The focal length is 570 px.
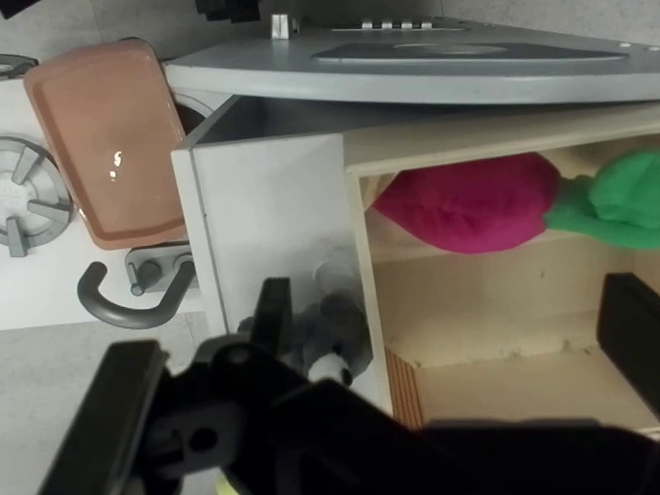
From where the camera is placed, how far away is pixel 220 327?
28.7 cm

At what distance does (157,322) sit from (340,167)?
0.364 metres

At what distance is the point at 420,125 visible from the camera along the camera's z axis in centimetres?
23.3

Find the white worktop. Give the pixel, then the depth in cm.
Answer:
(272,207), 26.5 cm

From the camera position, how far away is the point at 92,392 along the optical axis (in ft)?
0.338

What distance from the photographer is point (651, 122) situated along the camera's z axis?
7.37 inches

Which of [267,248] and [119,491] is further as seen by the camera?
[267,248]

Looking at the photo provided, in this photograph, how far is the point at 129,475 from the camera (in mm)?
86

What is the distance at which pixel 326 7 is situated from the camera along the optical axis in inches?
38.73

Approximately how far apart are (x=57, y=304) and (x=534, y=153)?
66.4 cm

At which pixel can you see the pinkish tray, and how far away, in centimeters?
(114, 152), 64.6 centimeters

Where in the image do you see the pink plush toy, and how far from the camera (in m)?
(526,201), 0.200 m

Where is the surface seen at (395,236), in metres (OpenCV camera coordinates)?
(0.030, -0.005, 0.263)

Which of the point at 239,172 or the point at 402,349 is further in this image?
the point at 402,349

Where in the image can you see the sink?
(189, 117)

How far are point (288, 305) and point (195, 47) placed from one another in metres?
1.013

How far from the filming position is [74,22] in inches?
40.74

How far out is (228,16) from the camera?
12.92 inches

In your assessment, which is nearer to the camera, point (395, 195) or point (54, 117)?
point (395, 195)

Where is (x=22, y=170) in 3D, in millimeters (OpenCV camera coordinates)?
(-343, -87, 644)

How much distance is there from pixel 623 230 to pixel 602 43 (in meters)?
0.189
